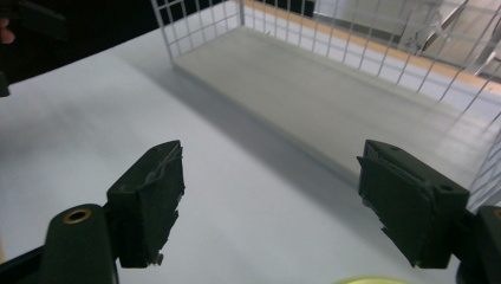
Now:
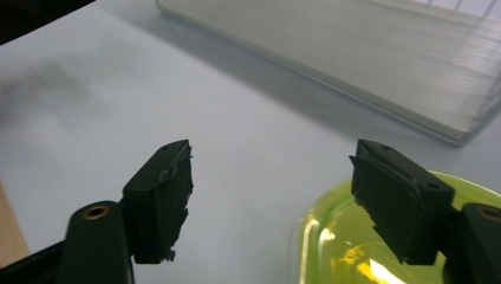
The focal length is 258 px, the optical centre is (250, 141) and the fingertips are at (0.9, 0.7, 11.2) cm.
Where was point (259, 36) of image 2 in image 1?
[262, 104]
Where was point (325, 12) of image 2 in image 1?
[324, 87]
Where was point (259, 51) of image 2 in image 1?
[261, 119]
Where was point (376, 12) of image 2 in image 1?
[370, 93]
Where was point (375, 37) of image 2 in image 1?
[368, 118]
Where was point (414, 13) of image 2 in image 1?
[404, 99]
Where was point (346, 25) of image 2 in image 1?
[343, 103]
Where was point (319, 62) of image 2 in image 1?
[316, 138]
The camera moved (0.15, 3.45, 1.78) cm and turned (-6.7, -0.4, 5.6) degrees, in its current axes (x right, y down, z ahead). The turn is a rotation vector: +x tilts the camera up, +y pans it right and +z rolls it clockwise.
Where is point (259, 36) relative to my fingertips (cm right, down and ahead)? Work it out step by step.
Match in image 1: (262, 104)
Lens distortion: small
Without the rotation = (262, 104) rotated by (6.7, 0.4, -5.6) degrees = (259, 71)
Parallax in y = 71 - 36 = 35 px
Pixels from centre = 71 - 141 = -70 px
Depth = (focal length * move down - pixels from centre * move ahead) / parallax = (258 * 3.45 - (-70) * 1.78) / 35 = (890.1 - (-124.6)) / 35 = 1014.7 / 35 = 29.0 cm
Right of the camera ~ 1.1 cm
Down from the camera ~ -12.0 cm
Offset = (right, down, depth) - fingertips = (1.1, -12.0, 29.0) - (0.9, 0.7, 11.2) = (0.2, -12.7, 17.8) cm
Between the fingers? no
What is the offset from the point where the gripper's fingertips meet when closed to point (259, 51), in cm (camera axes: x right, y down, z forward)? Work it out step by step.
Match in image 1: (261, 119)
Lens distortion: small
Without the rotation = (261, 119) rotated by (6.7, 0.4, -5.6) degrees = (259, 87)
Parallax in y = 87 - 51 = 36 px
Pixels from centre = 87 - 141 = -54 px
Depth = (focal length * move down - pixels from centre * move ahead) / parallax = (258 * 3.45 - (-54) * 1.78) / 36 = (890.1 - (-96.12)) / 36 = 986.22 / 36 = 27.4 cm
Right of the camera = (x - centre x) * depth / focal length = (259 - 250) * 27.4 / 258 = 1.0 cm
Down from the camera = (y - centre y) * depth / focal length = (51 - 141) * 27.4 / 258 = -9.6 cm
Offset = (right, down, depth) - fingertips = (1.0, -9.6, 27.4) - (0.9, 0.7, 11.2) = (0.1, -10.3, 16.2) cm
Between the fingers? no
